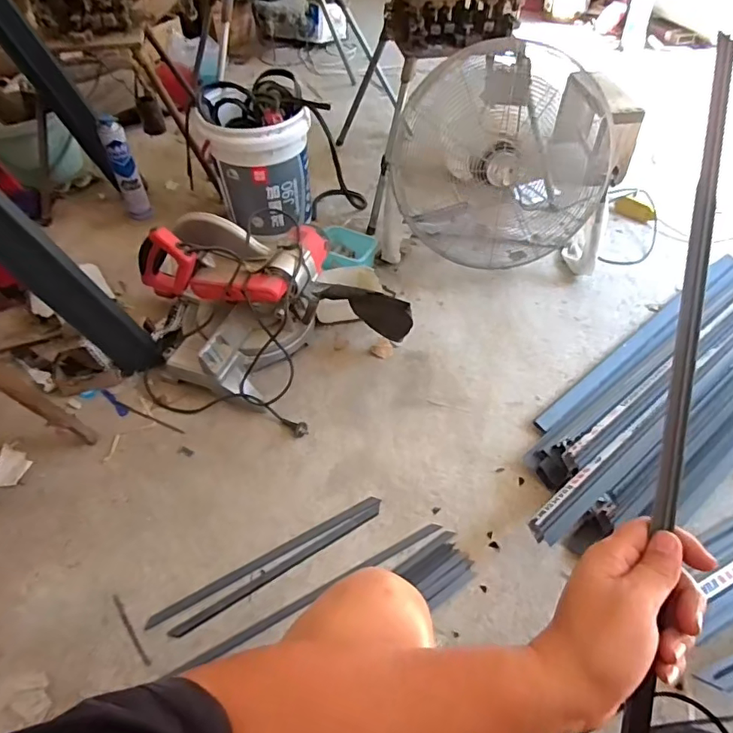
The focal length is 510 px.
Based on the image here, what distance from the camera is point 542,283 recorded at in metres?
1.449

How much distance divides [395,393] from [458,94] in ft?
3.305

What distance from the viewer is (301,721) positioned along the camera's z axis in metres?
0.336

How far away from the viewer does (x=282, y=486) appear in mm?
1078

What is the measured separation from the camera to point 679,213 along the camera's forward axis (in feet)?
5.279

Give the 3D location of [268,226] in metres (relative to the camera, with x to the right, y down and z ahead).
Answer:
(-0.290, -0.413, 1.508)

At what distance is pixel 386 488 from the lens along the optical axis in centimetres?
106.3

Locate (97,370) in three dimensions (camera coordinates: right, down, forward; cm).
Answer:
(-64.0, 0.8, 123.5)

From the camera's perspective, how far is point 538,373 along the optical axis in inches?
48.66

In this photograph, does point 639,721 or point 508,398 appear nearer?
point 639,721

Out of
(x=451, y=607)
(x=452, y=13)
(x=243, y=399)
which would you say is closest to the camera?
(x=451, y=607)

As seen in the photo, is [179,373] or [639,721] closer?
[639,721]

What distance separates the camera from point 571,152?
191.9cm

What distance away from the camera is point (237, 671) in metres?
0.358

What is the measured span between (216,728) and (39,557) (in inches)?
34.65

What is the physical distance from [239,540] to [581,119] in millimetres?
1858

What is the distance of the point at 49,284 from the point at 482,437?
102.1 cm

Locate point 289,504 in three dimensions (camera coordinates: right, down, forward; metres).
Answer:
(-0.158, 0.282, 1.057)

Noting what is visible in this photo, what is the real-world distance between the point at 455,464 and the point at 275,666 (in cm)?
77.7

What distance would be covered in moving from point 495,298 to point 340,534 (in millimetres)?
782

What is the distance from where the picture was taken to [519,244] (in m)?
1.473

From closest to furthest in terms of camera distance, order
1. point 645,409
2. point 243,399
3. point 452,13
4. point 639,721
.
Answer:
point 639,721, point 645,409, point 243,399, point 452,13

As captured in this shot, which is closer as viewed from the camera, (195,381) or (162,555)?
(162,555)
